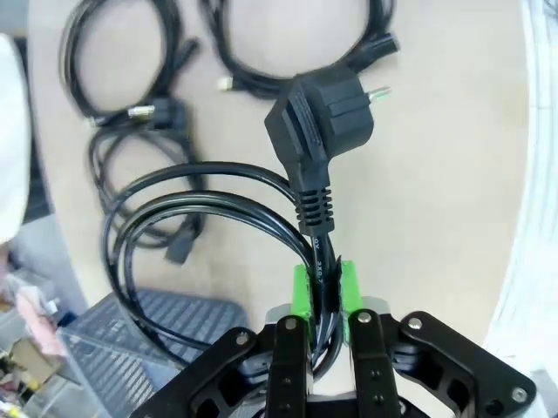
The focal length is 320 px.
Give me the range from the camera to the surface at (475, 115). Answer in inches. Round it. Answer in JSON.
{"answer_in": 9}
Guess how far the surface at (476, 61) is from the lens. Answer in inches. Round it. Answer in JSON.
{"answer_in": 9}
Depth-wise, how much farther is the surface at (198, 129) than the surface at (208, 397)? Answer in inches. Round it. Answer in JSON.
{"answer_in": 8}
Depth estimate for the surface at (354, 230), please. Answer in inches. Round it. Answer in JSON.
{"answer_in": 12}
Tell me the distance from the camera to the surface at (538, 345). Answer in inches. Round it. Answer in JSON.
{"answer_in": 13}
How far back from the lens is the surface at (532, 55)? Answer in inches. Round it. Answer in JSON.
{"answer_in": 8}
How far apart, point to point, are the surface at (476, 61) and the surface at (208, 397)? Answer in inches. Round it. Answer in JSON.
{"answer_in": 12}
